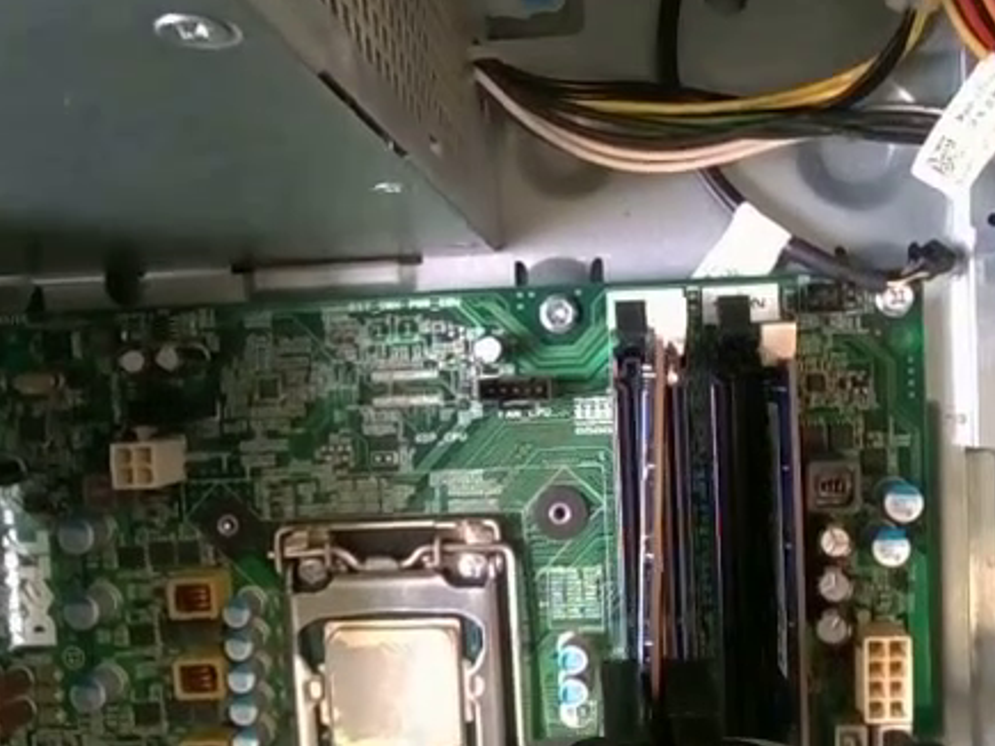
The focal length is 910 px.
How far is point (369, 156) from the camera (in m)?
0.112
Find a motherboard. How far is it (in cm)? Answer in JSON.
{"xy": [218, 566], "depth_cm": 20.3}
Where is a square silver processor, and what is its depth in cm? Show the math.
Pixel: (389, 671)
Endpoints: (325, 696), (462, 686)
Size in pixels = sqrt((462 - 325)^2 + (696 - 686)^2) = 137 px
True size ≈ 3.1 cm
Distance = focal length * true size / size in pixels = 910 * 3.1 / 137 = 20.6 cm
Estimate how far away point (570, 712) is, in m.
0.199
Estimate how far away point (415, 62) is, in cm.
12.4
